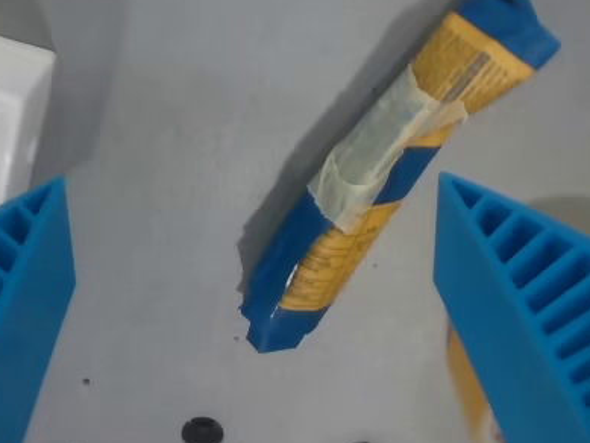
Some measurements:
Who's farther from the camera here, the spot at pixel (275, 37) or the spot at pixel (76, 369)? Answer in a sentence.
Between the spot at pixel (275, 37) and the spot at pixel (76, 369), the one lying at greater depth is the spot at pixel (76, 369).

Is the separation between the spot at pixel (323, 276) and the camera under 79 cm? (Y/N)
Y

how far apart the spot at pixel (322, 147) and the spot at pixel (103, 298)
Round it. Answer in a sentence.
The segment joining the spot at pixel (322, 147) and the spot at pixel (103, 298) has a length of 11 cm.

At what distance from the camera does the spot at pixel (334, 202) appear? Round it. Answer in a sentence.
The spot at pixel (334, 202) is at a depth of 31 cm.

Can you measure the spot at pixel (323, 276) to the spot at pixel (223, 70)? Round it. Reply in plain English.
Straight-line distance, the spot at pixel (323, 276) to the spot at pixel (223, 70): 8 cm.

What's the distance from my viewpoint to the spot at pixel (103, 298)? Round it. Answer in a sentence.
The spot at pixel (103, 298) sits 37 cm from the camera.

